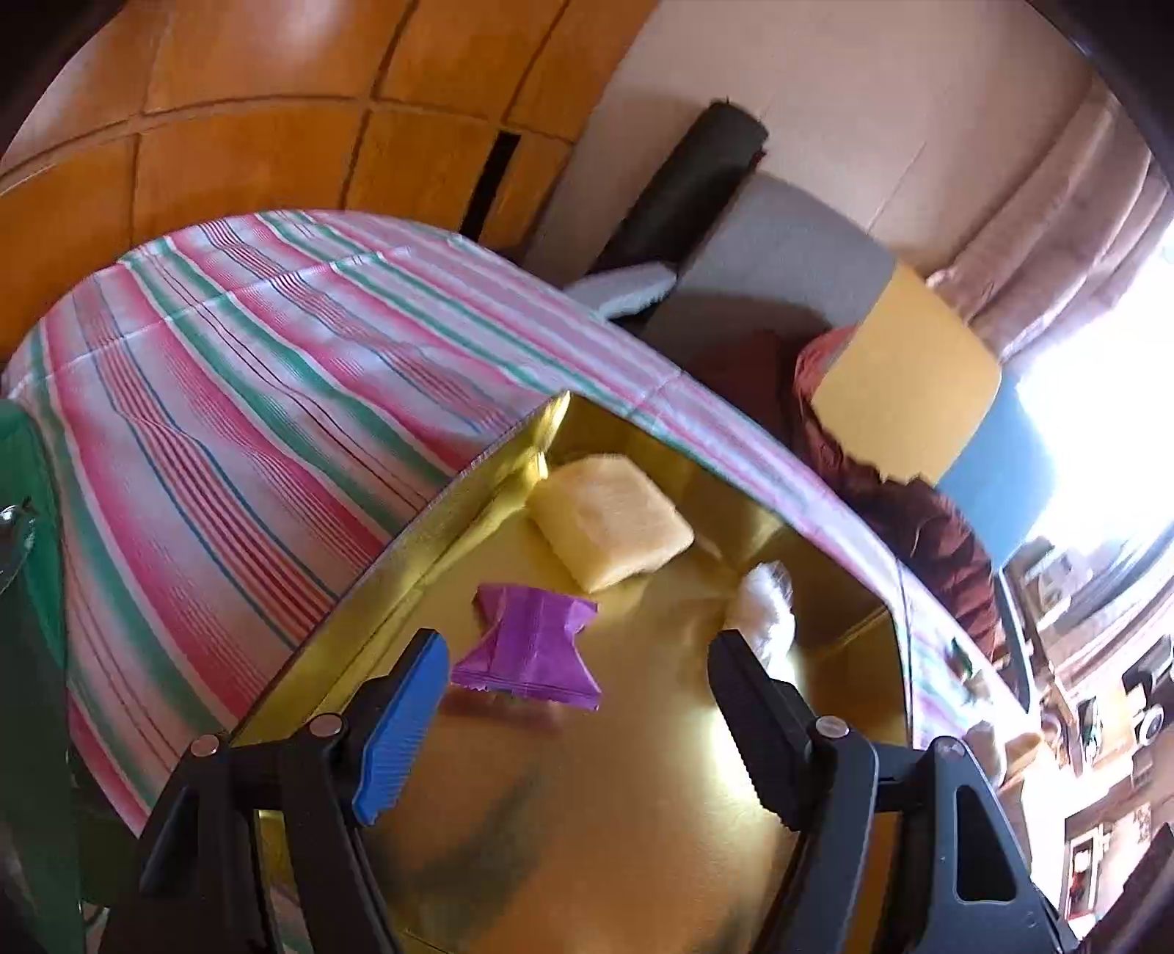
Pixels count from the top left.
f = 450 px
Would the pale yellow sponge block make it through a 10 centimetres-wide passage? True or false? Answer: True.
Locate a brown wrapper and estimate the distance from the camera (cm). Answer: I can't tell, because I don't see any brown wrapper.
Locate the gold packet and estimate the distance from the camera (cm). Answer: This image doesn't seem to have a gold packet in it.
